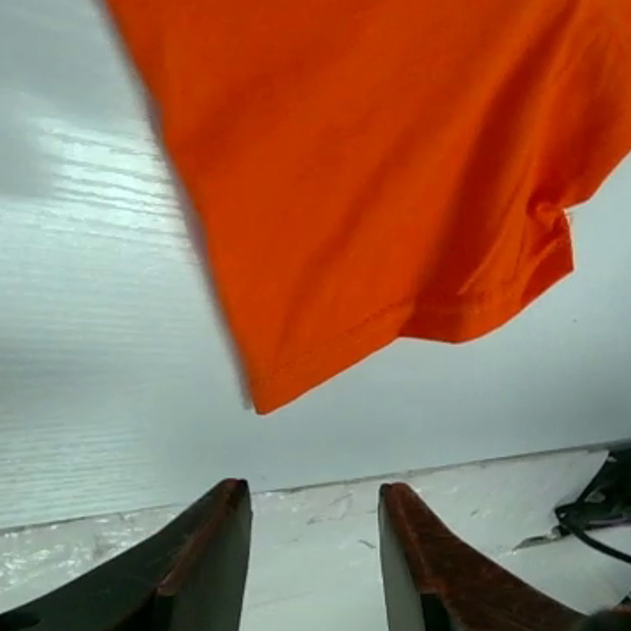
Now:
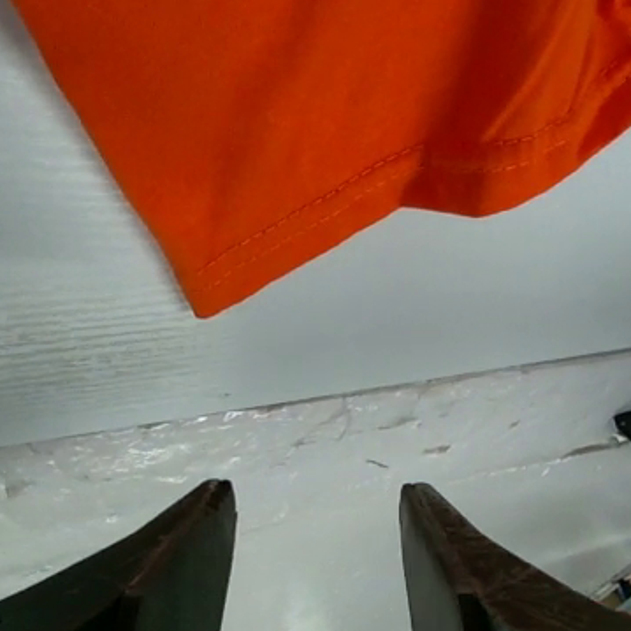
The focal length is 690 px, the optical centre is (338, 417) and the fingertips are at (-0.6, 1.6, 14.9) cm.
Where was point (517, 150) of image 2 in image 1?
[481, 300]
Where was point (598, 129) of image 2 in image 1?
[532, 286]
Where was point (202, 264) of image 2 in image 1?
[268, 375]
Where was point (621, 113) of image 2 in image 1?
[546, 276]
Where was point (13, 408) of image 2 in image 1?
[115, 483]
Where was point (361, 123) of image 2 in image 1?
[378, 283]
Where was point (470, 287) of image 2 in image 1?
[443, 396]
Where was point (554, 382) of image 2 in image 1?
[506, 476]
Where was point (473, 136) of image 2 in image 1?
[452, 291]
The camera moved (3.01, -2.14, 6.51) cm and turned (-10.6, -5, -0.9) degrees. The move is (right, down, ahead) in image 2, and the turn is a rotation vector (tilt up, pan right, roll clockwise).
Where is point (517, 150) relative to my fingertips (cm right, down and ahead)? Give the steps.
In image 1: (481, 300)
Lens distortion: small
With the camera's turn undone = (481, 300) rotated by (10.6, 5, 0.9) degrees = (557, 161)
Parallax in x = 557 − 517 = 40 px
Pixels from centre = 557 − 338 = 219 px
Depth = (focal length × move right − pixels from centre × move ahead) / parallax = (690 × 3.01 − 219 × 6.51) / 40 = (2076.9 − 1425.69) / 40 = 651.21 / 40 = 16.3 cm
Right of the camera = (x − centre x) × depth / focal length = (517 − 338) × 16.3 / 690 = 4.2 cm
Down from the camera = (y − centre y) × depth / focal length = (150 − 417) × 16.3 / 690 = -6.3 cm
Offset = (right, down, depth) − fingertips = (4.2, -6.3, 16.3) − (-0.6, 1.6, 14.9) = (4.8, -7.9, 1.4) cm
Is that point where the fingertips would close? no
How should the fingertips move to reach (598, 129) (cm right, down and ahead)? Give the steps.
In image 1: (532, 286)
Lens distortion: small
With the camera's turn undone = (532, 286) rotated by (10.6, 5, 0.9) degrees = (615, 145)
Parallax in x = 615 − 598 = 17 px
Pixels from centre = 615 − 338 = 277 px
Depth = (focal length × move right − pixels from centre × move ahead) / parallax = (690 × 3.01 − 277 × 6.51) / 17 = (2076.9 − 1803.27) / 17 = 273.63 / 17 = 16.1 cm
Right of the camera = (x − centre x) × depth / focal length = (598 − 338) × 16.1 / 690 = 6.1 cm
Down from the camera = (y − centre y) × depth / focal length = (129 − 417) × 16.1 / 690 = -6.7 cm
Offset = (right, down, depth) − fingertips = (6.1, -6.7, 16.1) − (-0.6, 1.6, 14.9) = (6.7, -8.3, 1.2) cm
Is that point where the fingertips would close? no
